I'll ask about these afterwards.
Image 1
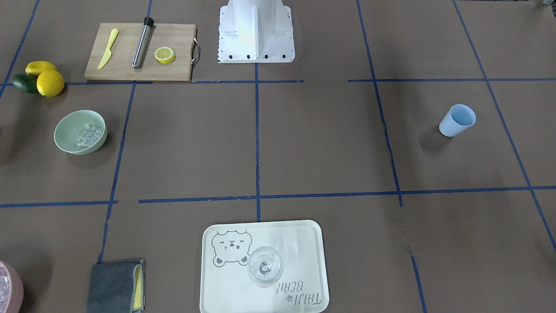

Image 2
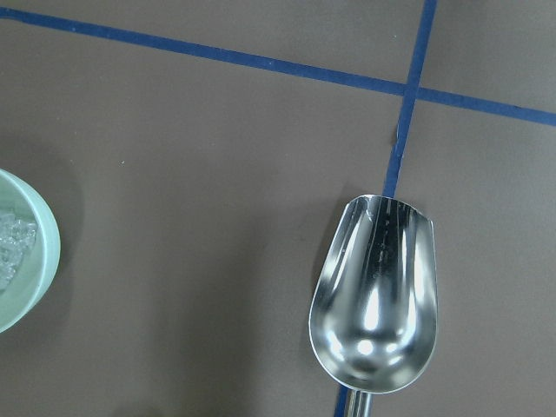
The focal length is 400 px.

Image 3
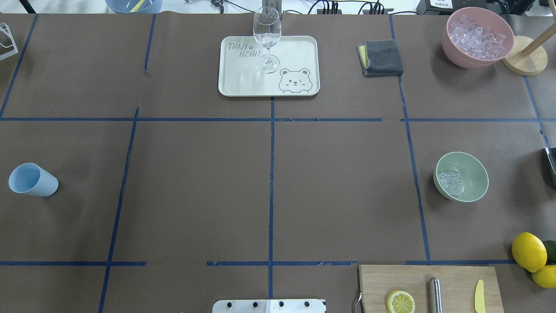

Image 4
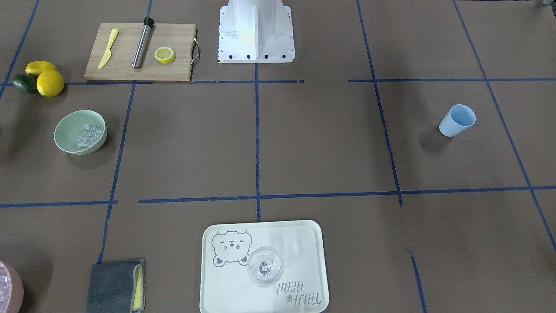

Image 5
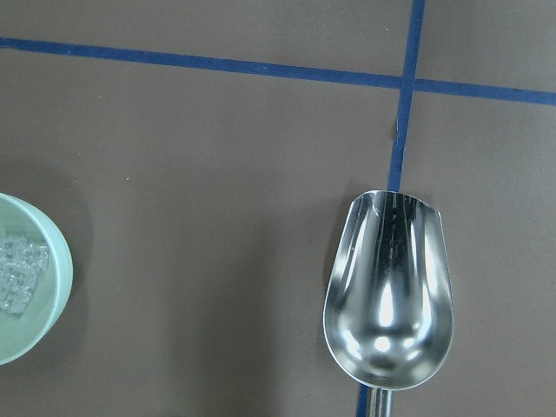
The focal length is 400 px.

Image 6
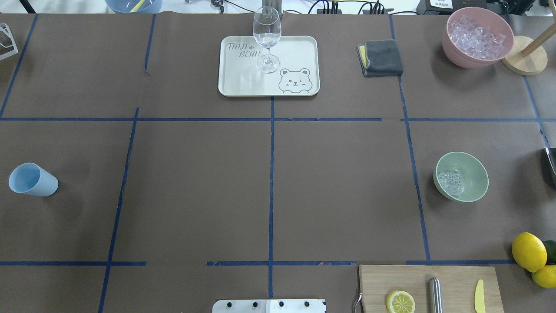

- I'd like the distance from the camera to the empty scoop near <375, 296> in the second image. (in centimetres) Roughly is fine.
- 31cm
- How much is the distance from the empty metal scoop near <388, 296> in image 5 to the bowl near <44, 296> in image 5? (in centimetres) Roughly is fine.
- 29cm
